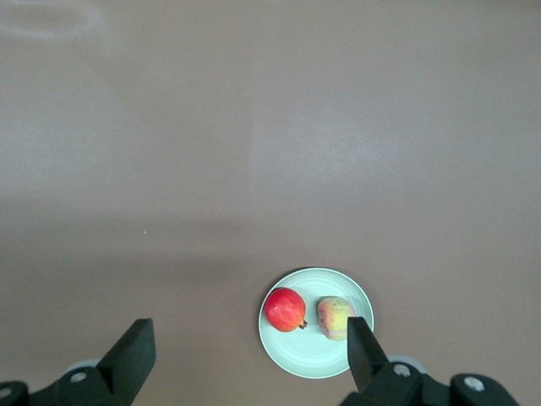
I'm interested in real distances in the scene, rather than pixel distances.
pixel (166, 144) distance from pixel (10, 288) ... 0.44 m.
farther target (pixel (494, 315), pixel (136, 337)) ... Pixel (494, 315).
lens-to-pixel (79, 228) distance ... 0.65 m.
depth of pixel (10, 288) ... 0.66 m.
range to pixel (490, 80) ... 0.61 m.
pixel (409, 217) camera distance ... 0.64 m.
